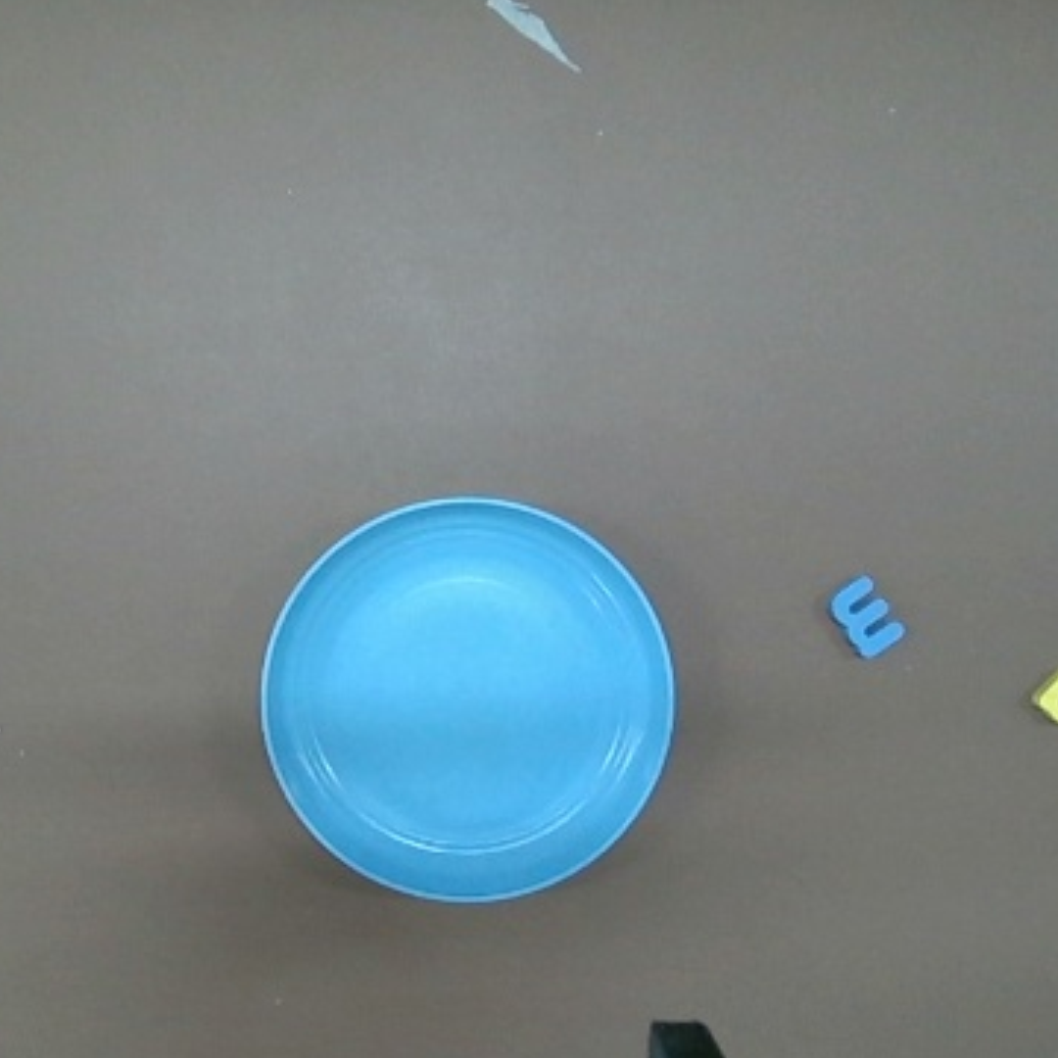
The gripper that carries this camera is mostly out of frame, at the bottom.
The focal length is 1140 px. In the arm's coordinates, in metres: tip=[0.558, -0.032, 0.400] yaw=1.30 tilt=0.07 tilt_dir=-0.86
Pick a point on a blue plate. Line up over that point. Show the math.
Blue plate: pixel (465, 700)
Going straight down, the gripper lands at: (398, 626)
Offset right in the picture ≈ 0.032 m
Offset up in the picture ≈ -0.038 m
Picture right, in the arm's axes = (cos(yaw), sin(yaw)) = (cos(1.30), sin(1.30)) = (0.267, 0.964)
Picture up, in the arm's axes = (-sin(yaw), cos(yaw)) = (-0.964, 0.267)
Move = offset right × picture right + offset up × picture up = 0.032 × (0.267, 0.964) + (-0.038) × (-0.964, 0.267) = (0.045, 0.021) m
Goal = tip + move = (0.558, -0.032) + (0.045, 0.021) = (0.603, -0.011) m
Distance to move = √(0.045² + 0.021²) = 0.050 m
Lined up to begin with (within 0.02 m)? 0.050 ≥ 0.02, so no
